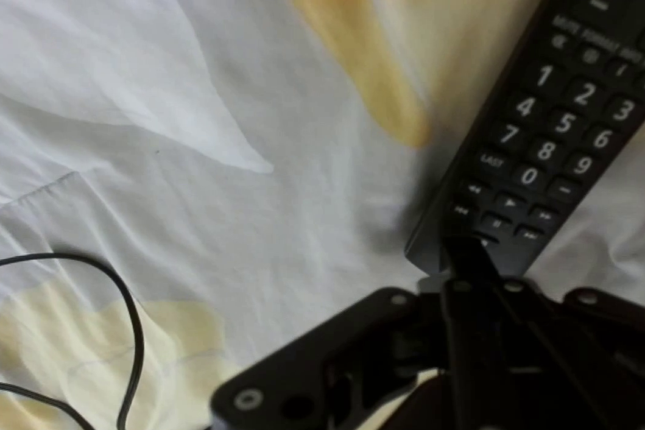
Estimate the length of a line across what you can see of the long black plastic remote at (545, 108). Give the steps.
True size ≈ 4.9 cm
Edge pixels: (502, 74), (612, 160)
Size in the image = √((612 - 502)² + (160 - 74)²) = 140 px
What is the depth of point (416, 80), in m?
0.16
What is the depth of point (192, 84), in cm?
17.7
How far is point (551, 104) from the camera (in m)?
0.15
